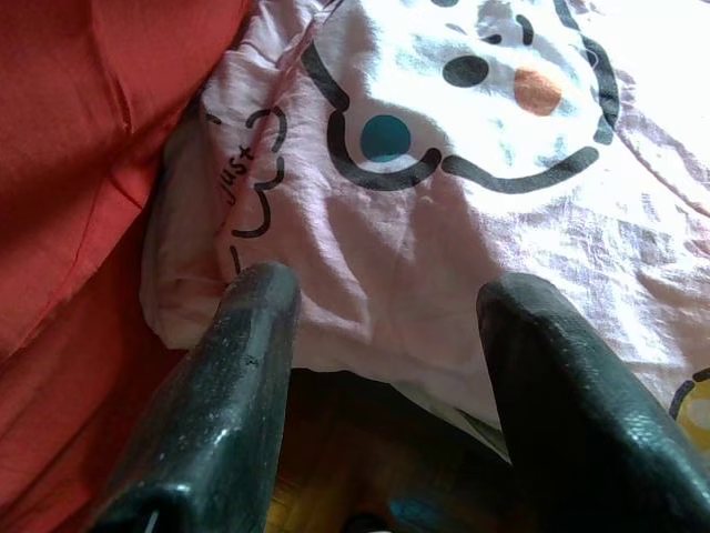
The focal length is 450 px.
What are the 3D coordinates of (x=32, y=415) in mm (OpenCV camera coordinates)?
(-221, 105, 310)

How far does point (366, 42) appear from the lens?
24.7 cm

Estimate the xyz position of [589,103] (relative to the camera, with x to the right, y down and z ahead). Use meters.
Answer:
(0.132, -0.089, 0.251)

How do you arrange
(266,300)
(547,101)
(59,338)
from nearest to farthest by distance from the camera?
(266,300), (547,101), (59,338)

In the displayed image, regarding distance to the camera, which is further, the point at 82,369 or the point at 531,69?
the point at 82,369

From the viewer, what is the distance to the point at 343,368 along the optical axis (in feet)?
0.94

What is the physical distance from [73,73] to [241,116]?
0.399 ft

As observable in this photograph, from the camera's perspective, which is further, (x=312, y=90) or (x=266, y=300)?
(x=312, y=90)

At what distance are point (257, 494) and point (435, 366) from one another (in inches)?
8.01

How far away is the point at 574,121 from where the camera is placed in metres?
0.24

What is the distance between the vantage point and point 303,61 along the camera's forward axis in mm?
260

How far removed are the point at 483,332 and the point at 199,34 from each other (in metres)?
0.25

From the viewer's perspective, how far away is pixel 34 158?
0.17m

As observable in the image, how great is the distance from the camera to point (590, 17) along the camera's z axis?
0.28 meters

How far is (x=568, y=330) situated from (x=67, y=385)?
36.6 centimetres

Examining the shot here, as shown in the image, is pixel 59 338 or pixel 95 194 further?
pixel 59 338

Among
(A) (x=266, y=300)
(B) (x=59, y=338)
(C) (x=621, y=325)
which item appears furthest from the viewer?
(B) (x=59, y=338)

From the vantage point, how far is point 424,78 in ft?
0.80

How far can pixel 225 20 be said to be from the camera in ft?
0.94

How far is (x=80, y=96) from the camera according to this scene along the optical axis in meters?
0.18

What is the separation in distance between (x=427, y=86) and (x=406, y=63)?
0.02 metres

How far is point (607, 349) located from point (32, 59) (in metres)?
0.20

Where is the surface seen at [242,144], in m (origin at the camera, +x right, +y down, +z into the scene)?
(-0.072, -0.076, 0.292)
